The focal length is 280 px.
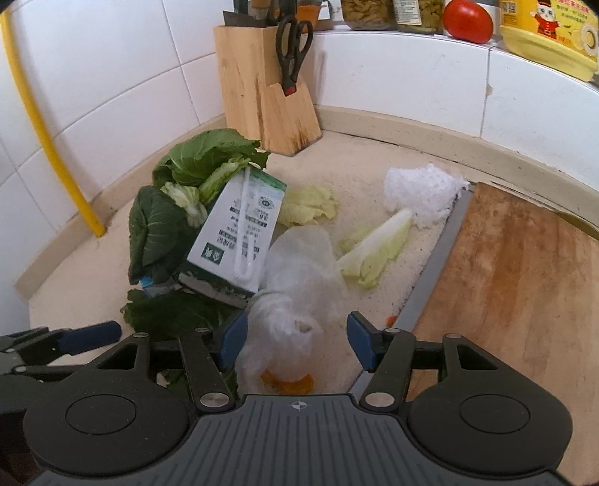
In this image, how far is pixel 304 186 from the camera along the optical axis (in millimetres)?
331

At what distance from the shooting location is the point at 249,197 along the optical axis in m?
0.23

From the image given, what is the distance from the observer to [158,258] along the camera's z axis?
0.578ft

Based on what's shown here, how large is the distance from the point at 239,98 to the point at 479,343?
0.42 m

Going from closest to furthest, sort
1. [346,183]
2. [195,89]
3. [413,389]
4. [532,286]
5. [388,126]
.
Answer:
[413,389] → [532,286] → [346,183] → [388,126] → [195,89]

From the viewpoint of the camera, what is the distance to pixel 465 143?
29.8 centimetres

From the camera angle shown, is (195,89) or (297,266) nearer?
(297,266)

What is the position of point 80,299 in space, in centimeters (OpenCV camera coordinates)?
(-27.4, 5.5, 26.6)

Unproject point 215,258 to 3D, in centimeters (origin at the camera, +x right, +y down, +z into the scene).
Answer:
(-5.6, 0.2, 18.0)

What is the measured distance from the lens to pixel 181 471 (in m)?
0.03

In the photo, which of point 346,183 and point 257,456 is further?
point 346,183

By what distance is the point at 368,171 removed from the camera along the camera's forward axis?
1.092ft

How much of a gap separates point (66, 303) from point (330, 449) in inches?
15.11

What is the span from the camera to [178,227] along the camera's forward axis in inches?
7.29

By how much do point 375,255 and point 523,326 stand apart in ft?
0.44

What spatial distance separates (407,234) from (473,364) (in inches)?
7.58

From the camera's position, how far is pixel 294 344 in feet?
0.48

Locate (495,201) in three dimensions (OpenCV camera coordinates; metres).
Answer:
(0.198, -0.055, 0.228)

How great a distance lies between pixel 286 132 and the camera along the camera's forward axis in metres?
0.37

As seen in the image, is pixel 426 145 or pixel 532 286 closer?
pixel 532 286

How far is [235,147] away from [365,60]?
0.859ft

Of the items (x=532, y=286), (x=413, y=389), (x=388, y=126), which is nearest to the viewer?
(x=413, y=389)

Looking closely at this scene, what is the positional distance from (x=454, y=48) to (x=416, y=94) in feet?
0.30
